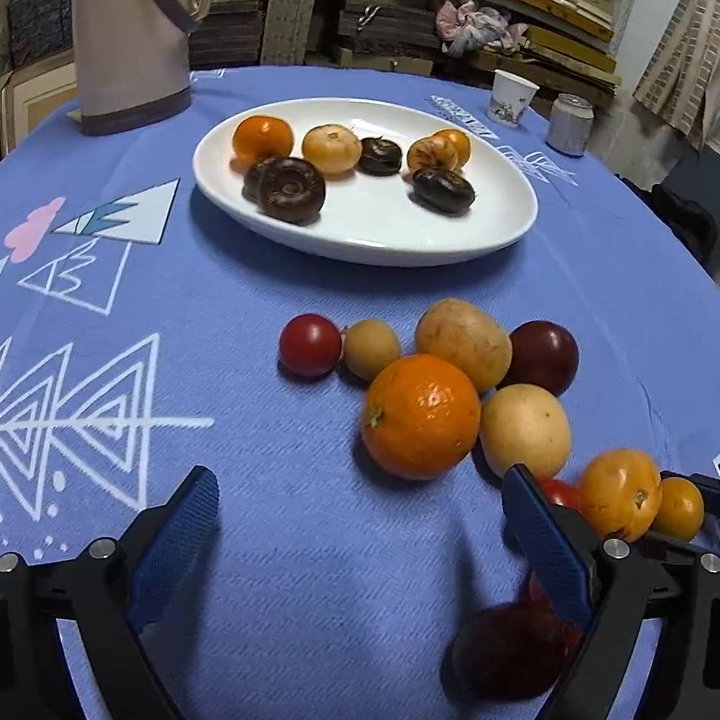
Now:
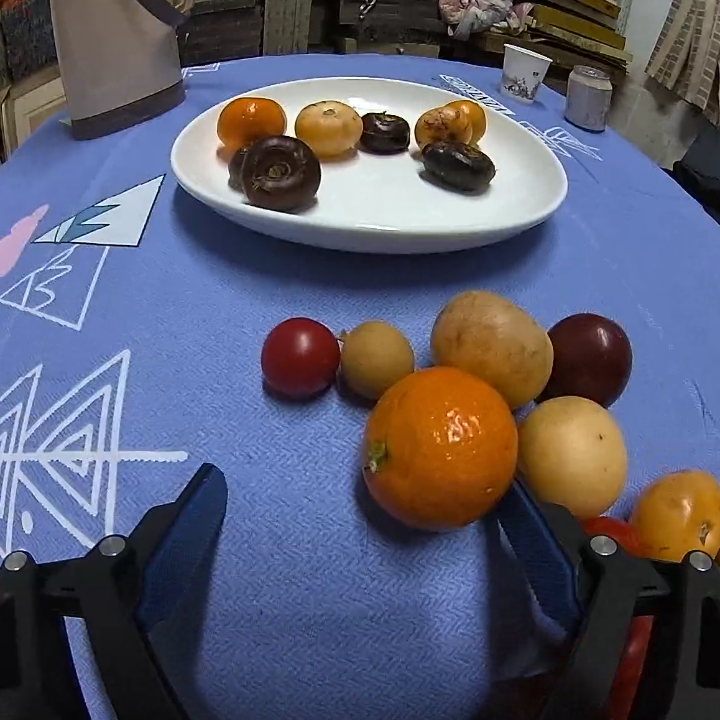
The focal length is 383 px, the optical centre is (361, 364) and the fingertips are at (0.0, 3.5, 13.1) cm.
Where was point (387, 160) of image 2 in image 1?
[381, 181]
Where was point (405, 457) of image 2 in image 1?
[397, 416]
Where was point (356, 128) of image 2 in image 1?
[356, 151]
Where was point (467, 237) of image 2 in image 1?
[448, 255]
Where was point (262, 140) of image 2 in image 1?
[277, 160]
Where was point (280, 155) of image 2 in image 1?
[293, 174]
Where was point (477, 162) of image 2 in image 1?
[459, 189]
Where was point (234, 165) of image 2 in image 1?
[250, 179]
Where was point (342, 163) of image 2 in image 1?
[342, 181]
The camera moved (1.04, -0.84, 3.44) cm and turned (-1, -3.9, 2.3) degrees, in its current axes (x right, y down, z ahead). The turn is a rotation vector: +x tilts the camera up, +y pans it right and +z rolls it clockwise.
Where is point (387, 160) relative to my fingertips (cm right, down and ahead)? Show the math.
In image 1: (381, 181)
Lens distortion: too large to triangulate
Depth by eye ~ 23.8 cm
Right of the camera ~ 1.8 cm
Down from the camera ~ -14.1 cm
From the fingertips = (right, down, depth) - fingertips = (1.8, -14.1, 23.8) - (0.0, 3.5, 13.1) = (1.8, -17.6, 10.7) cm
If I closed now, would that point be between the fingertips? no
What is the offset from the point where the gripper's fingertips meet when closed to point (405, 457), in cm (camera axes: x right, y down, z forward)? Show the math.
In image 1: (397, 416)
Lens distortion: small
Without the rotation = (397, 416) rotated by (1, 3.9, -2.3) degrees = (425, 408)
Shift in y = 408 - 457 = -49 px
Pixels from centre = 408 - 364 = 44 px
Depth = (focal length * move down - pixels from centre * move ahead) / shift = (383 * (-0.84) - 44 * 3.44) / (-49) = (-321.72 - 151.36) / (-49) = -473.08 / (-49) = 9.7 cm
Right of the camera = (x - centre x) * depth / focal length = (405 - 361) * 9.7 / 383 = 1.1 cm
Down from the camera = (y - centre y) * depth / focal length = (457 - 364) * 9.7 / 383 = 2.4 cm
From the fingertips = (right, down, depth) - fingertips = (1.1, 2.4, 9.7) - (0.0, 3.5, 13.1) = (1.1, -1.1, -3.4) cm
If I closed now, would that point be between the fingertips? no
